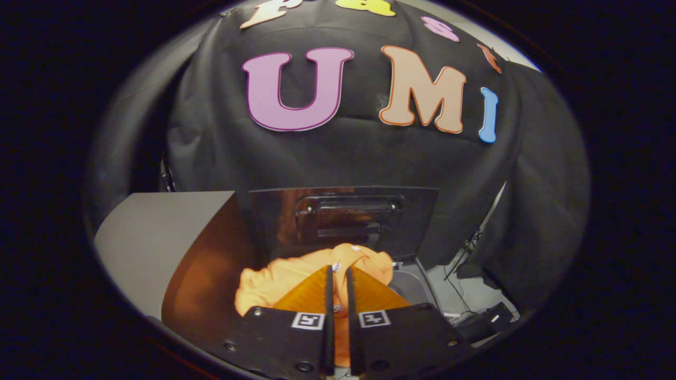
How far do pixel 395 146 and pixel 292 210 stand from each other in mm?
367

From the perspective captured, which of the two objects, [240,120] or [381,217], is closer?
[381,217]

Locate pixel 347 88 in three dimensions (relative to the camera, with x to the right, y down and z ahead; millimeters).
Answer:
(16, -334, 377)

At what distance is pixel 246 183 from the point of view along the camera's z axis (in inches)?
20.58

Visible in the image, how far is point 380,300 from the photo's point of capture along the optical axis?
8.3cm

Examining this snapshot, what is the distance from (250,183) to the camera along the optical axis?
0.524 m

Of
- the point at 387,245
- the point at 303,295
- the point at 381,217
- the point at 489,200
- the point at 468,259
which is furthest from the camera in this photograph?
the point at 468,259

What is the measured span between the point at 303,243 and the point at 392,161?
0.370 meters

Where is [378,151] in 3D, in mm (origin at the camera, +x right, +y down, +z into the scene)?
(107, -155, 484)

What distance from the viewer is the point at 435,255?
2.716 feet

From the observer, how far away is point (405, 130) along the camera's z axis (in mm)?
450

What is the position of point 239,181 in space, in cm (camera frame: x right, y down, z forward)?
(-34.9, -6.0, 51.7)

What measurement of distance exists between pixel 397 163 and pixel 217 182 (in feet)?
2.049

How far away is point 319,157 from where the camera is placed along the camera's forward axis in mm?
486

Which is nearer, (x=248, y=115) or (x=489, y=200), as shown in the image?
(x=248, y=115)

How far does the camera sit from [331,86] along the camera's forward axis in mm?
371

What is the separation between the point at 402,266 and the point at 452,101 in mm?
593

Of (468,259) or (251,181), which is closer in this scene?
(251,181)

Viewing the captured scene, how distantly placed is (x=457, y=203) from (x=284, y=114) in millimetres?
749

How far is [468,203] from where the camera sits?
25.15 inches

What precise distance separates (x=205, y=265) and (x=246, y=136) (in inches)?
17.12

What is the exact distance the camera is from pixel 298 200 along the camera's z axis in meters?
0.285

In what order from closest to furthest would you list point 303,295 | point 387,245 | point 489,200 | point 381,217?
point 303,295, point 381,217, point 387,245, point 489,200
